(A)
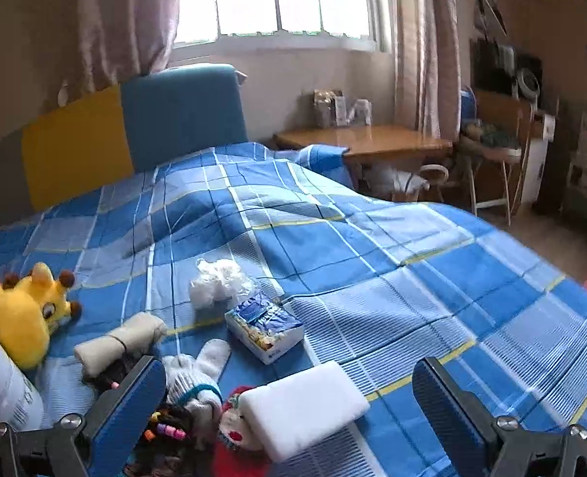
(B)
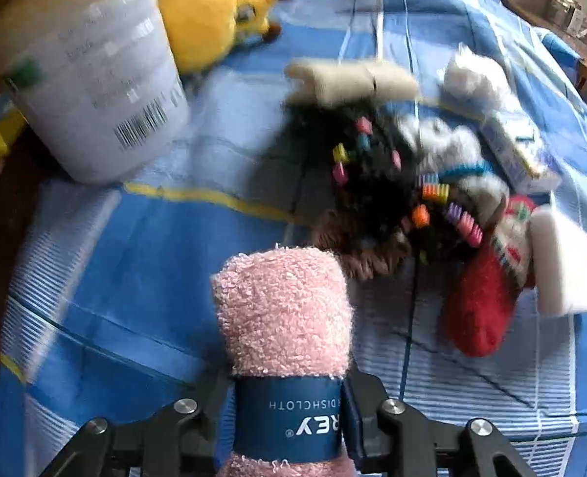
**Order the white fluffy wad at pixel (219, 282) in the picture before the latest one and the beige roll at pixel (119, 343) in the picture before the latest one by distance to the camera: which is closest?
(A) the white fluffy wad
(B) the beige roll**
B

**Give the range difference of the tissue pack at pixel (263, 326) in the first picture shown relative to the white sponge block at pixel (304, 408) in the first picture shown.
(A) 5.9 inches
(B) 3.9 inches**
B

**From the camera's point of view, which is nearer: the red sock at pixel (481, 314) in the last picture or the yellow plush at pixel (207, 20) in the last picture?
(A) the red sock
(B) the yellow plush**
A

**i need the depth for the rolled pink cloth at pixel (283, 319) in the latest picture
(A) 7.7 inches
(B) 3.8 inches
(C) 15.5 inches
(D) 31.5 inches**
B

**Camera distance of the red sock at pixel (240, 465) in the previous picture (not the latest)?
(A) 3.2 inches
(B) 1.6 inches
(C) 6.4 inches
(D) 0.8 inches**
C

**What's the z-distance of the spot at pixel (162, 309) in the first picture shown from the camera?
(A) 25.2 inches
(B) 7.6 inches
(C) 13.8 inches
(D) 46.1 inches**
C

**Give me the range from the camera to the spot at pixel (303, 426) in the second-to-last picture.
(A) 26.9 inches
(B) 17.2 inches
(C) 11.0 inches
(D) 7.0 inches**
D

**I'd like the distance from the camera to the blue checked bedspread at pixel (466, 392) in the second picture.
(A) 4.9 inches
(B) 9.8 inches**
A

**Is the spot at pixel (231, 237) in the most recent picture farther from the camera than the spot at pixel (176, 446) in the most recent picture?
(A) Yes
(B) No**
A

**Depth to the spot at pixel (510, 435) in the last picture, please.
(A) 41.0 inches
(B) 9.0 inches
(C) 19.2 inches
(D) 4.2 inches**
D

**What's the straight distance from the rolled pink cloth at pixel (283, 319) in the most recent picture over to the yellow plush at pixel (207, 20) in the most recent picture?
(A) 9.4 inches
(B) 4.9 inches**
A

